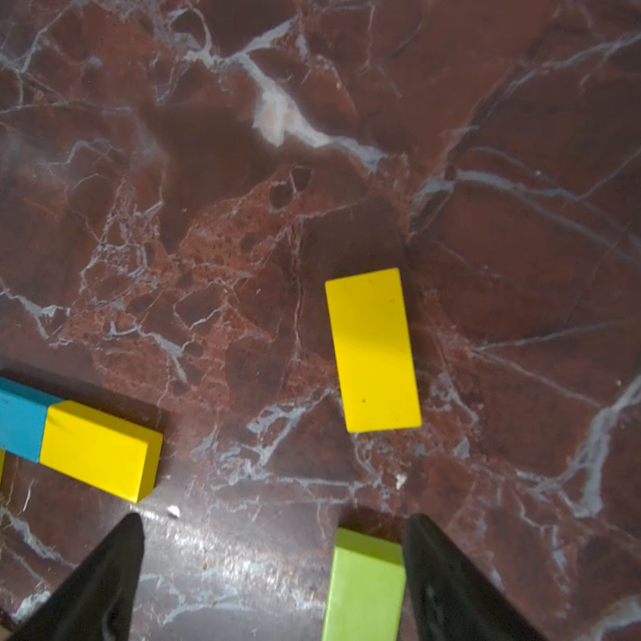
- Across, is the loose yellow brick at pixel (374, 351) bigger than 20 mm? Return a boolean.
- True
- Find the distance between the loose yellow brick at pixel (374, 351) and the lime-green brick at pixel (364, 583). Give it in millimeters.
- About 91 mm
